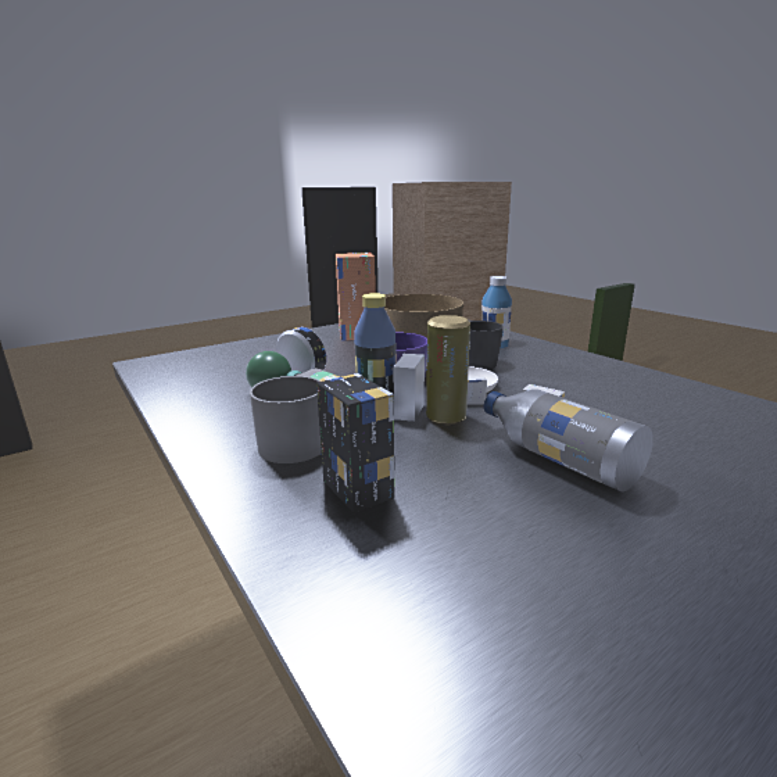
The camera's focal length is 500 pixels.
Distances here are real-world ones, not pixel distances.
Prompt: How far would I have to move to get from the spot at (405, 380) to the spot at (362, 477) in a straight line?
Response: roughly 0.204 meters

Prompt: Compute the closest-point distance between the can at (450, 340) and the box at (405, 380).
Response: roughly 0.011 meters

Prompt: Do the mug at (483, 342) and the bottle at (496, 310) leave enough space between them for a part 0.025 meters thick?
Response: yep

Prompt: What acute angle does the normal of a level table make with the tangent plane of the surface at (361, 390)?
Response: roughly 90 degrees

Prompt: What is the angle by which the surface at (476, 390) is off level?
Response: roughly 90 degrees

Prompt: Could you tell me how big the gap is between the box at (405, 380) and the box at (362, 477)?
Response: roughly 0.132 meters

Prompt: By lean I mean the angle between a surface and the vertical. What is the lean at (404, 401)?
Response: roughly 0 degrees

